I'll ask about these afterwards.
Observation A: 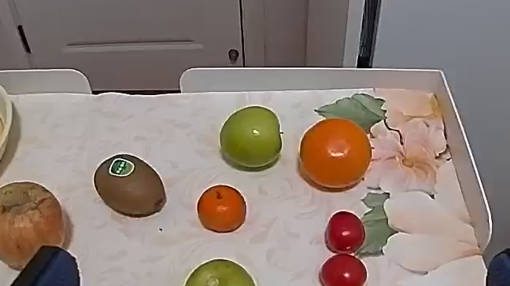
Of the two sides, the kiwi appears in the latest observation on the left.
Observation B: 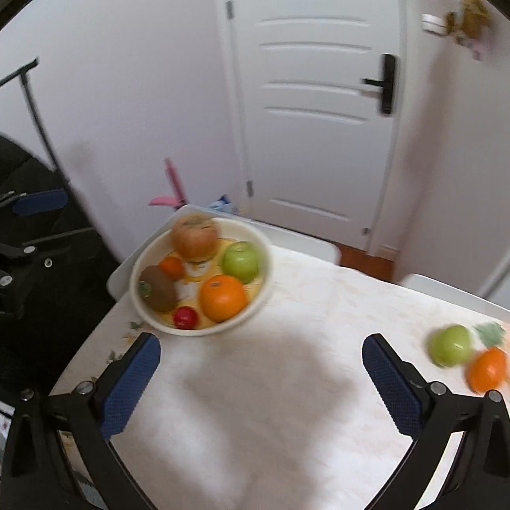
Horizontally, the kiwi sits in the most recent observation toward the left.
